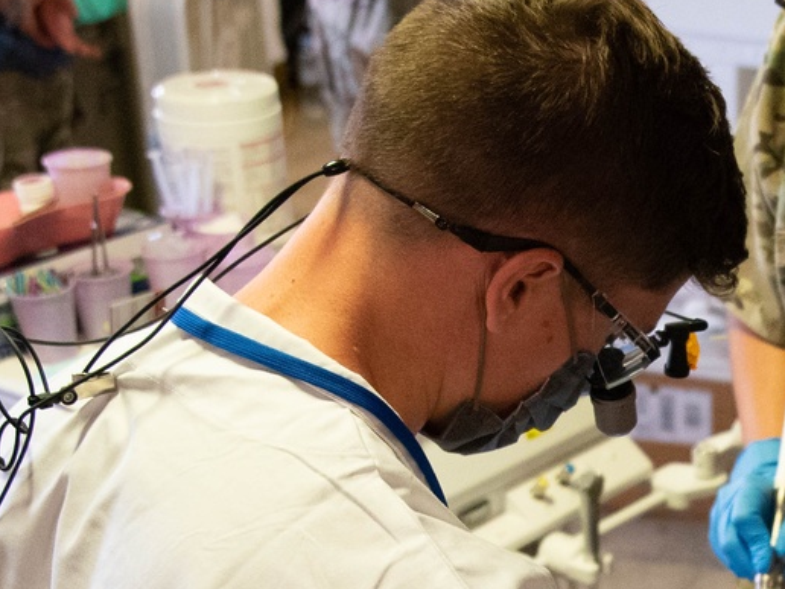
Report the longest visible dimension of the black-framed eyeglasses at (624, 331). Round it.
~0.2 m

